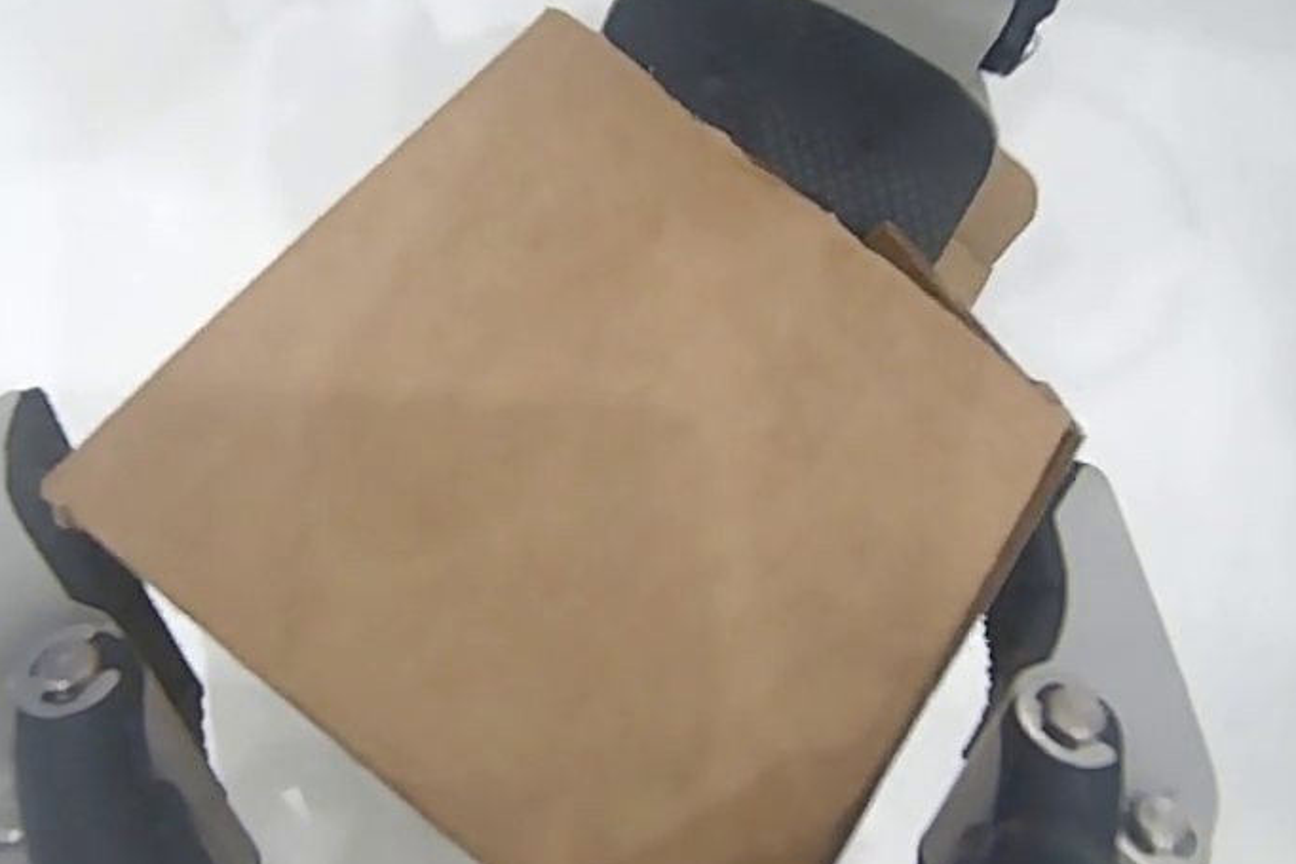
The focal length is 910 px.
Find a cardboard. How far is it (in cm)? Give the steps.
Position in the image: (580, 477)
Opposite edges: (305, 233), (904, 730)
Apparent span = sqrt((904 - 305)**2 + (730 - 233)**2) = 778 px
Actual span ~ 8.2 cm
Depth = focal length * actual span / apparent span = 910 * 8.2 / 778 = 9.6 cm
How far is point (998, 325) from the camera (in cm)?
20.2
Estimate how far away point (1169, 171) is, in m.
0.220
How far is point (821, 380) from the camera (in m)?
0.103
